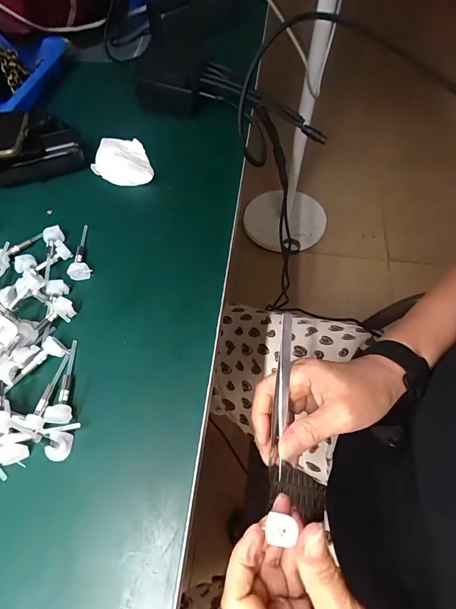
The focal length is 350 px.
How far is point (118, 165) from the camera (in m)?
0.377
